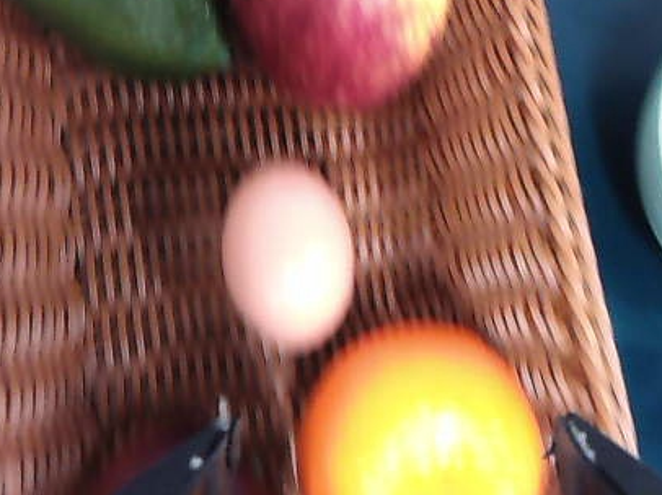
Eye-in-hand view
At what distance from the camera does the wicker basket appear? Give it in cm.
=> 25.4 centimeters
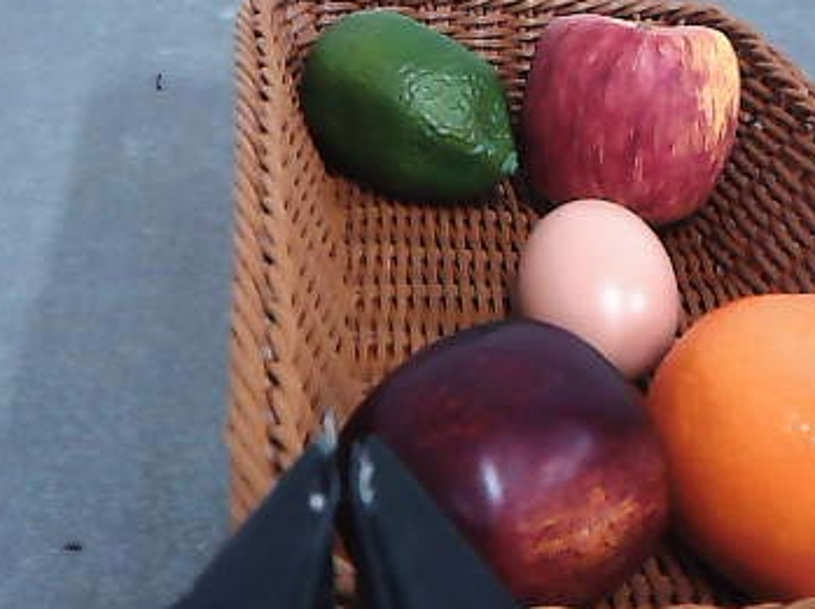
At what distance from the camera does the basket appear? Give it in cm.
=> 33.5 centimeters
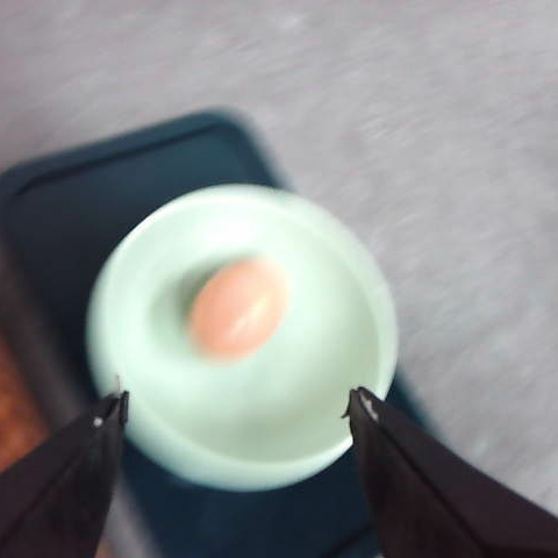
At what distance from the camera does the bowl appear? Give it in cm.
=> 26.6 centimeters
